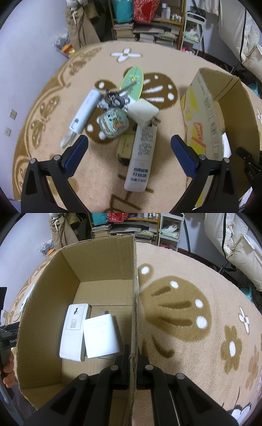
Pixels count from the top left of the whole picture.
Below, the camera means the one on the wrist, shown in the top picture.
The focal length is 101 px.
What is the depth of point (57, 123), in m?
0.219
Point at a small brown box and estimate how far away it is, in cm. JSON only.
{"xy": [125, 147], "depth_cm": 19.1}
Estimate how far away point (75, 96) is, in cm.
25.6
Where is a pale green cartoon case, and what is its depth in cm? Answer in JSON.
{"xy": [113, 123], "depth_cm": 19.2}
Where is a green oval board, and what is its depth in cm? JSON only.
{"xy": [131, 82], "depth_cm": 25.4}
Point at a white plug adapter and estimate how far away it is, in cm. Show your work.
Location: (143, 113)
Edge pixels: (136, 122), (152, 104)
Apparent span = √((152 − 136)² + (122 − 104)²) = 24 px
Actual span ≈ 5.0 cm
Distance from the camera = focal length × actual span ÷ apparent span = 101 × 5.0 ÷ 24 = 21.0 cm
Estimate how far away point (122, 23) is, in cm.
73.9
